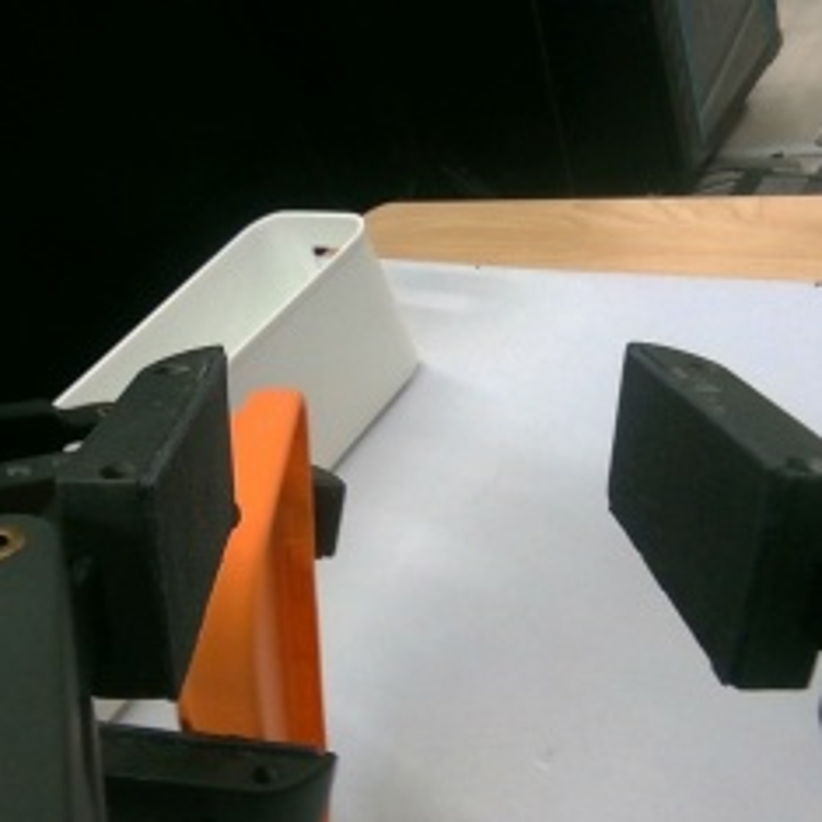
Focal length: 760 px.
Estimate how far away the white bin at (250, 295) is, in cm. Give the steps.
Real span ≈ 13.2 cm
Opposite edges: (183, 283), (341, 457)
Span in the image = sqrt((341 - 183)^2 + (457 - 283)^2) = 235 px
Distance from the camera = focal length * real span / span in the image = 760 * 13.2 / 235 = 42.7 cm
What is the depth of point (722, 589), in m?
0.083
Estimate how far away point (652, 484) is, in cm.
9.9
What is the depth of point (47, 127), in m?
1.056
